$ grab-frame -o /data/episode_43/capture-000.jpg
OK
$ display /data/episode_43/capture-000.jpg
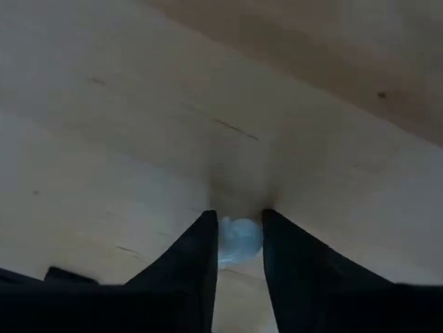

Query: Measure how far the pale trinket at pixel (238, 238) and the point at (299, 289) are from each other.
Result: About 0.030 m, straight-line.
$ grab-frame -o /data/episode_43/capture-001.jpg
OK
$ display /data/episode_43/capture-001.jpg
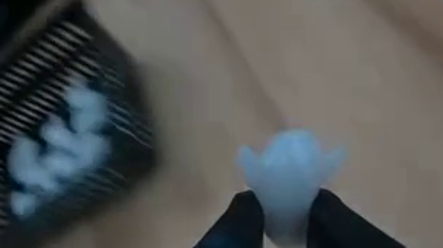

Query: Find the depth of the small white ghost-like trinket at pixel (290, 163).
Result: The small white ghost-like trinket at pixel (290, 163) sits about 0.106 m away.
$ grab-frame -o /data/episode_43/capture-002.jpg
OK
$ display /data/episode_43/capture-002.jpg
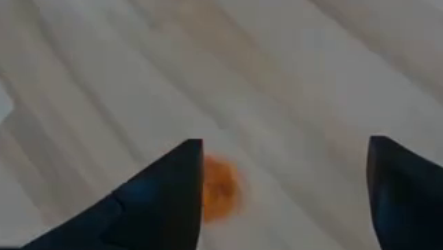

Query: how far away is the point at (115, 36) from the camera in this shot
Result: I'd say 0.201 m.
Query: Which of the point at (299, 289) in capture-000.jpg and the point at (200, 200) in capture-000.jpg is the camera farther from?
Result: That's the point at (200, 200) in capture-000.jpg.
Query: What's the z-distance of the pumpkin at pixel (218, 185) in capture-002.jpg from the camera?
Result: The camera is 0.175 m from the pumpkin at pixel (218, 185) in capture-002.jpg.
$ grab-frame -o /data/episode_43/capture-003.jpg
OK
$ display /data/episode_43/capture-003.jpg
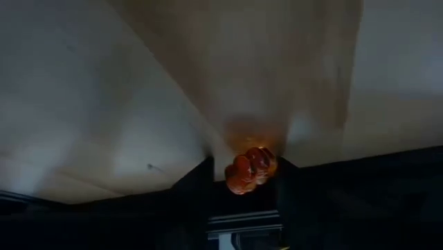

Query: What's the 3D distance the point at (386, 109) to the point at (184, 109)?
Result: roughly 0.064 m
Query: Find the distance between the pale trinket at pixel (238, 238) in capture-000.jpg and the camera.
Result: I'd estimate 0.098 m.
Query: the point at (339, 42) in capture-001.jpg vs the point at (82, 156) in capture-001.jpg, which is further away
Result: Farther: the point at (82, 156) in capture-001.jpg
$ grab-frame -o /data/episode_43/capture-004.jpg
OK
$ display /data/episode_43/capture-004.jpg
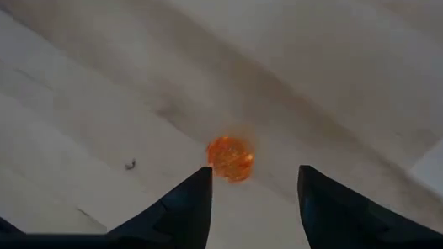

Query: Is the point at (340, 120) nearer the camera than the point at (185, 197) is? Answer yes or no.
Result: no
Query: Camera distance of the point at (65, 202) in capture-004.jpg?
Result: I'd estimate 0.182 m.
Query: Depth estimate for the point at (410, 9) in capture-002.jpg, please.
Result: Roughly 0.154 m.
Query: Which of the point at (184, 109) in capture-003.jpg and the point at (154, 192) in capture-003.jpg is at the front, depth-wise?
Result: Should be the point at (184, 109) in capture-003.jpg.
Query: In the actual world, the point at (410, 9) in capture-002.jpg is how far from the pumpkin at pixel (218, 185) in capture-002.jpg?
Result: They're about 0.096 m apart.
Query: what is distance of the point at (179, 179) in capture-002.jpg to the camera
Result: I'd say 0.087 m.
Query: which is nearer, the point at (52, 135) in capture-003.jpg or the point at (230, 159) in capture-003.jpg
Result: The closer one is the point at (52, 135) in capture-003.jpg.
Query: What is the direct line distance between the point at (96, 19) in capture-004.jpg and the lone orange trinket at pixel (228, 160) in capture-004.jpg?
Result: Around 0.092 m, point to point.
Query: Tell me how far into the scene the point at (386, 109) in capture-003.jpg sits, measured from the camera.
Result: 0.071 m.
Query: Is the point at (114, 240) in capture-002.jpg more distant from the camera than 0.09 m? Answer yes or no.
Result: no
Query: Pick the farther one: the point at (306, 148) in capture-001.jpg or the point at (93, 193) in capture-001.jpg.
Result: The point at (93, 193) in capture-001.jpg, I'd say.
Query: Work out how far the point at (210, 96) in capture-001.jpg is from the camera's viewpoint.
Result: Roughly 0.272 m from the viewpoint.
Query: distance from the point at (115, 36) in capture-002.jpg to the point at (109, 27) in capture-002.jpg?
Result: Best guess: 0.006 m.
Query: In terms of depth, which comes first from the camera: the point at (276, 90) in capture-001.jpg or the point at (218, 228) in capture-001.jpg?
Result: The point at (218, 228) in capture-001.jpg is closest.
